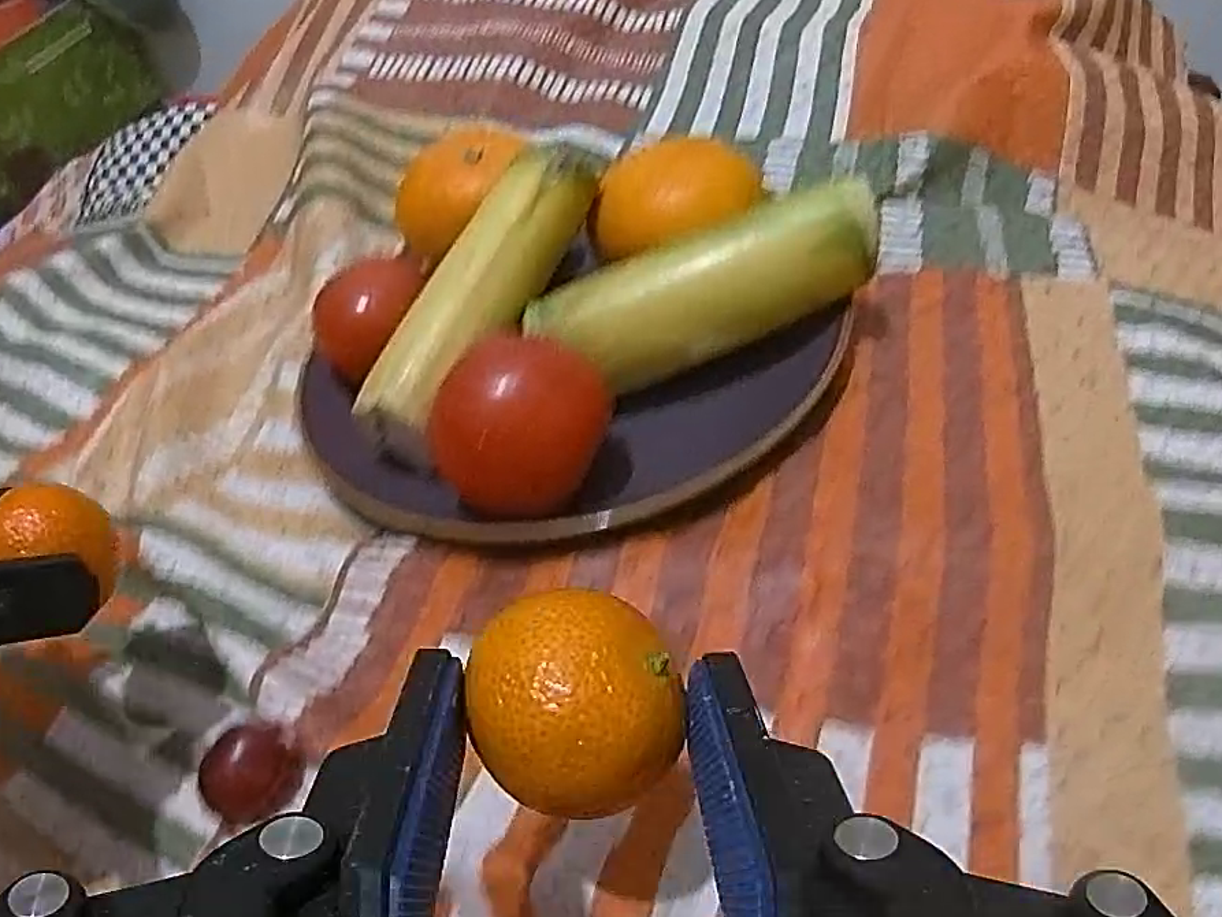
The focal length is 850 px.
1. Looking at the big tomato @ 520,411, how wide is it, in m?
I'd estimate 0.045 meters.
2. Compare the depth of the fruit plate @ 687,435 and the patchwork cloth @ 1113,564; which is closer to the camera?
That's the patchwork cloth.
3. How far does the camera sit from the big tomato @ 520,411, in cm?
About 21.1 centimeters from the camera.
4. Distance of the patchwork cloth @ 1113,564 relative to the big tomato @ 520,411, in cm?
Just about 16.0 centimeters.
